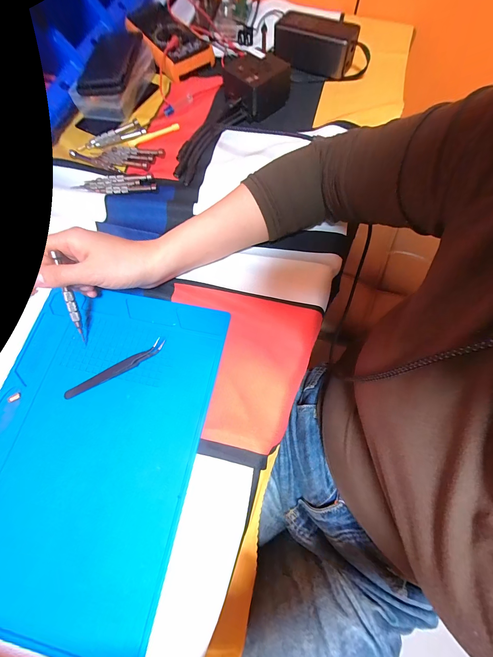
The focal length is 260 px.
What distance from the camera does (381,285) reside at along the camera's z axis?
0.721 meters

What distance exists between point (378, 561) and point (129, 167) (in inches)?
23.81

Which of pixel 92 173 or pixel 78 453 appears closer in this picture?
pixel 78 453

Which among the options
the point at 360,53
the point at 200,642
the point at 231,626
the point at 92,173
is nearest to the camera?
the point at 200,642

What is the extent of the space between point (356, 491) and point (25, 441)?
0.341m

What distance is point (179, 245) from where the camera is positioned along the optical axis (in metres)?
0.286

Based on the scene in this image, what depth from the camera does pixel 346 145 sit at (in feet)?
0.849

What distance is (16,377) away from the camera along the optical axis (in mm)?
293

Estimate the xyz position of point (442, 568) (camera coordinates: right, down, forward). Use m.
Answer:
(0.122, 0.149, 0.163)

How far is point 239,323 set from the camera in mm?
300

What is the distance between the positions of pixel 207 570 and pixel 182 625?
45 millimetres

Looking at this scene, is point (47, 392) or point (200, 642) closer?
point (200, 642)

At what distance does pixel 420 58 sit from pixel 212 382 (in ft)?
2.507

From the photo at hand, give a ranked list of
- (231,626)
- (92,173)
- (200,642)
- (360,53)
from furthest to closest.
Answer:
(360,53), (92,173), (231,626), (200,642)

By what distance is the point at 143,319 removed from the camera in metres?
0.309

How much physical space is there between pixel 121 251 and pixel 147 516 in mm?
257

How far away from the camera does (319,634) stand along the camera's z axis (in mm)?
298

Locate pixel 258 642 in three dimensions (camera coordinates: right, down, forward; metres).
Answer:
(0.013, 0.346, 0.288)

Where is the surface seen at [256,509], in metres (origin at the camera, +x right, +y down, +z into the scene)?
(0.013, 0.247, 0.357)

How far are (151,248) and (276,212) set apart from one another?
143 millimetres

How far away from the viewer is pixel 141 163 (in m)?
0.390

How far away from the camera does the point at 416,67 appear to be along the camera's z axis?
55.6cm

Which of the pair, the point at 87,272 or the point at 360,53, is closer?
the point at 87,272
